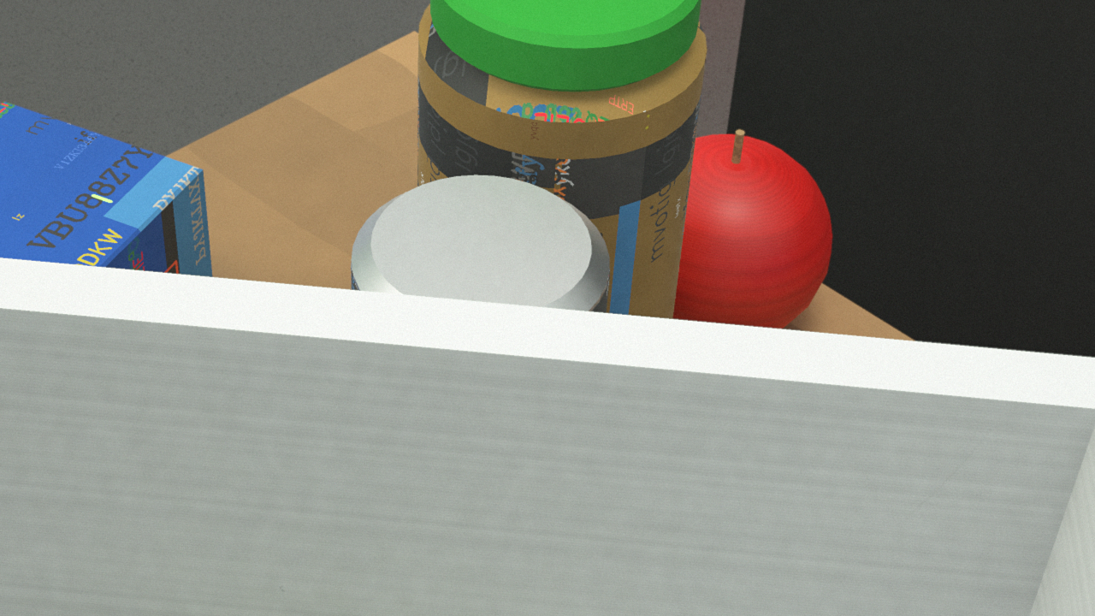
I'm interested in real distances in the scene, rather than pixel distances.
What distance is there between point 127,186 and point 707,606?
0.219m

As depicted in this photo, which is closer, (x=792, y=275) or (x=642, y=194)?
(x=642, y=194)

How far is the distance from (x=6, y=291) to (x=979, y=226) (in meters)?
0.581

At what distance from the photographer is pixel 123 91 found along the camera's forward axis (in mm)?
1821

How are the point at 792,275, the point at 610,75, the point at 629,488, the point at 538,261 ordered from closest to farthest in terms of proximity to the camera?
the point at 629,488 < the point at 538,261 < the point at 610,75 < the point at 792,275

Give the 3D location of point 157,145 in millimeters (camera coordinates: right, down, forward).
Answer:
(-360, -150, 1761)

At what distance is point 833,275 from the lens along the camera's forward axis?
35.71 inches

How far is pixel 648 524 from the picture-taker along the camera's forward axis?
1.103 ft

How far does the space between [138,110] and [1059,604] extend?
5.141ft

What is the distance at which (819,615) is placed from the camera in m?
0.349

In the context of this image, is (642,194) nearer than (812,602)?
No

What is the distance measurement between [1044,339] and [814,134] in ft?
0.455

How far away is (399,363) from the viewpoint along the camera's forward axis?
0.315m

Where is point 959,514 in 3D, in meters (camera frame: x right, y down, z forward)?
(0.071, 0.036, 0.328)

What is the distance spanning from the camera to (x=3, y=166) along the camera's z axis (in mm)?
499

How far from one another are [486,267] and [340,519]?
6.6 centimetres

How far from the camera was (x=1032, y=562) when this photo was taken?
1.099 ft

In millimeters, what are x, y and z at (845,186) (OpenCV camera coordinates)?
(137, -55, 874)

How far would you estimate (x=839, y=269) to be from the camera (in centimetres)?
90.2

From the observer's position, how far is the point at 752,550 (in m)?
0.339

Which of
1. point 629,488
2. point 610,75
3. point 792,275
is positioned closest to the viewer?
point 629,488

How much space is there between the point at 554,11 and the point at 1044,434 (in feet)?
0.523
